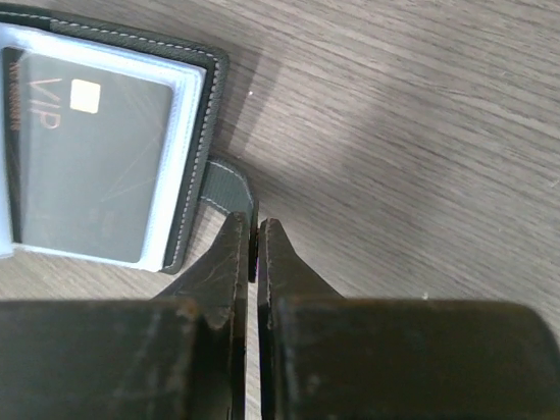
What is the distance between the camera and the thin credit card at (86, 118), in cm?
Around 14.8 cm.
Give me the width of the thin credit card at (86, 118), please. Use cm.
I'd estimate 5.1 cm.
